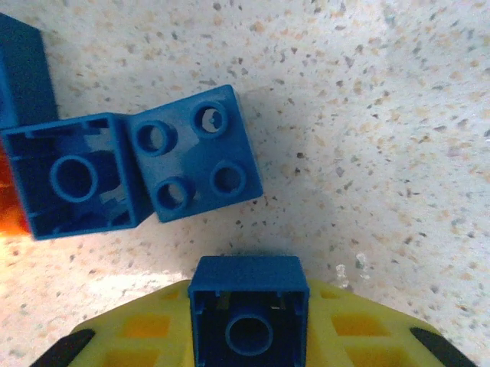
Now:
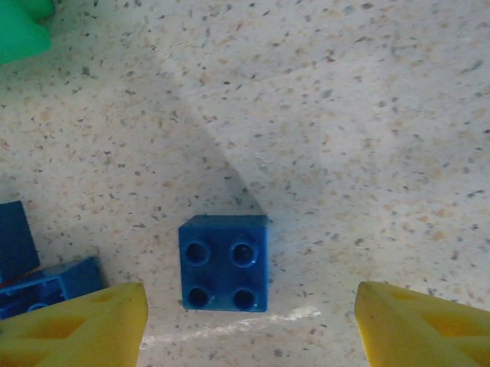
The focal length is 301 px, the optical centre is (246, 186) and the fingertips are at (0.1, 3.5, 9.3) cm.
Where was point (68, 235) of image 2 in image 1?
[105, 86]
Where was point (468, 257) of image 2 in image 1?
out of view
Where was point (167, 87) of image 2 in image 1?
out of view
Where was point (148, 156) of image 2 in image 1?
out of view
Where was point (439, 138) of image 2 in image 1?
out of view
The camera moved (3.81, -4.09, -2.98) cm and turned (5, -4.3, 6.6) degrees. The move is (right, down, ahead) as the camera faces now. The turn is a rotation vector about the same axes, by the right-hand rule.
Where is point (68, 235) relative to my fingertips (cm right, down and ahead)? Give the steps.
In image 1: (105, 86)
Lens distortion: small
Corrected for the turn = (105, 86) rotated by (-5, 4.3, -6.6) degrees = (126, 132)
Disparity in y = 132 − 235 = -103 px
Pixels from centre = 132 − 186 = -54 px
Depth = (focal length × move down − pixels from centre × move ahead) / disparity = (301 × (-4.09) − (-54) × (-2.98)) / (-103) = (-1231.09 − 160.92) / (-103) = -1392.01 / (-103) = 13.5 cm
Right of the camera = (x − centre x) × depth / focal length = (68 − 246) × 13.5 / 301 = -8.0 cm
Down from the camera = (y − centre y) × depth / focal length = (235 − 186) × 13.5 / 301 = 2.2 cm
Offset = (right, down, depth) − fingertips = (-8.0, 2.2, 13.5) − (0.1, 3.5, 9.3) = (-8.1, -1.3, 4.2) cm
Would the fingertips close on that exact spot? no
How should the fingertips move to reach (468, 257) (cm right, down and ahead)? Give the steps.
In image 1: out of view, so can't triangulate
Depth by eye ≈ 11.5 cm
Right of the camera = (x − centre x) × depth / focal length = (468 − 246) × 11.5 / 301 = 8.5 cm
Down from the camera = (y − centre y) × depth / focal length = (257 − 186) × 11.5 / 301 = 2.7 cm
Offset = (right, down, depth) − fingertips = (8.5, 2.7, 11.5) − (0.1, 3.5, 9.3) = (8.4, -0.8, 2.2) cm
Would the fingertips close on that exact spot? no
